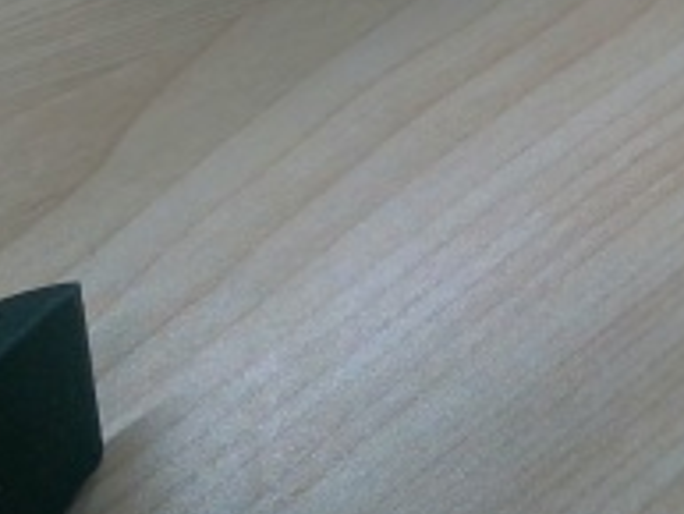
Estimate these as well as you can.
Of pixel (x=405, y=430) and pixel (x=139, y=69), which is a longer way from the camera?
Pixel (x=139, y=69).

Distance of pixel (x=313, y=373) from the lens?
Roughly 81 mm.

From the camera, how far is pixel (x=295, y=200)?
Roughly 96 mm.

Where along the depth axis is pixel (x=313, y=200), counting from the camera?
Roughly 96 mm.

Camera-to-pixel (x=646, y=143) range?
Roughly 99 mm.

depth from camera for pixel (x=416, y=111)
Roughly 104 mm.

